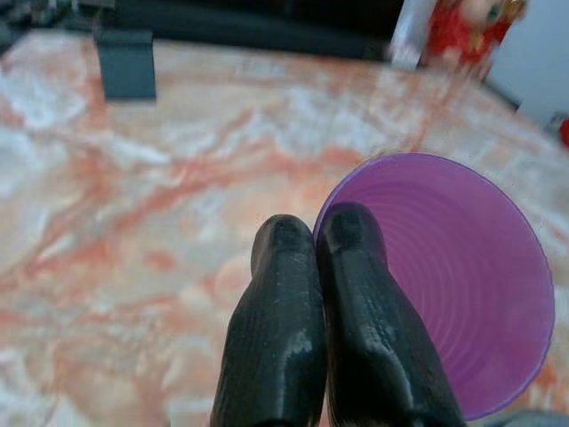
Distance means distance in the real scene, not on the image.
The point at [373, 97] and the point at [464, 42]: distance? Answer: 32.7 inches
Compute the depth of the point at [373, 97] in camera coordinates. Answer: 24.0 inches
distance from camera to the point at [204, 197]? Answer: 13.9 inches
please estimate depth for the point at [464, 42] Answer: 47.2 inches
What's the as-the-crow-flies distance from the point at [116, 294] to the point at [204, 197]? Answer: 5.0 inches
